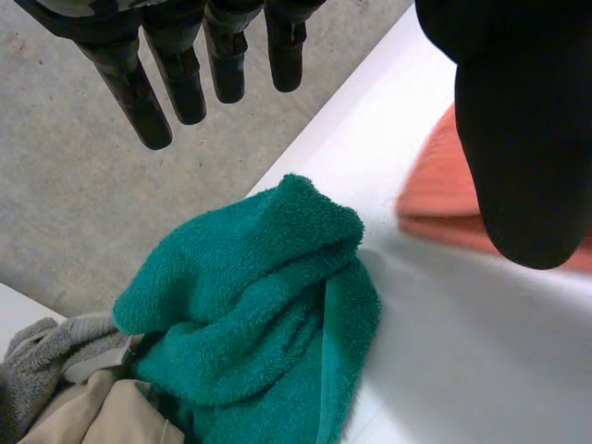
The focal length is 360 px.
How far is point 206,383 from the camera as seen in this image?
21.6cm

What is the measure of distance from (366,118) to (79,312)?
59.2cm

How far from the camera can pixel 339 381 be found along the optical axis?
7.20 inches

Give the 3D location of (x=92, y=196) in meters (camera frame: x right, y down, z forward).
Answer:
(-0.346, -0.048, 0.610)

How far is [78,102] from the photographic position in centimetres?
57.1

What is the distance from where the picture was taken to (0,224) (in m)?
0.580

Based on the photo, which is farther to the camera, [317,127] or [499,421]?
[317,127]

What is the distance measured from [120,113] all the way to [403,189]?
0.511 meters

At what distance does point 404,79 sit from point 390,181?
0.655ft

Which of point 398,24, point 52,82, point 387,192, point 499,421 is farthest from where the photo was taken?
point 398,24

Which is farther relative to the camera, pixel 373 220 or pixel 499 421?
pixel 373 220

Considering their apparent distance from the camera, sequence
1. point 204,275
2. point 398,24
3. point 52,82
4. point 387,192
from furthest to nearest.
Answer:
point 398,24 → point 52,82 → point 387,192 → point 204,275

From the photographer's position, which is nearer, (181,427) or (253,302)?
(253,302)

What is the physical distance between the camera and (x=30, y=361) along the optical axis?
296mm

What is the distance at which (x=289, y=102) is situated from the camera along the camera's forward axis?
2.199ft

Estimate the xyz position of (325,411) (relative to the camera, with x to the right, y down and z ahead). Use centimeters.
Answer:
(1.4, 9.0, 17.6)

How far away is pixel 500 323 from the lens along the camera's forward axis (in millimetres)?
164

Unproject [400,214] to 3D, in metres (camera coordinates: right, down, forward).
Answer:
(0.076, -0.008, 0.266)

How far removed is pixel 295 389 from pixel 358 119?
0.360 metres

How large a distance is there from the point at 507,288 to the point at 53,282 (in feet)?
2.274

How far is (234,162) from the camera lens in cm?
66.6

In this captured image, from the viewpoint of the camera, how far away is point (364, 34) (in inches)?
26.87

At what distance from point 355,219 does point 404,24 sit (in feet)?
1.817
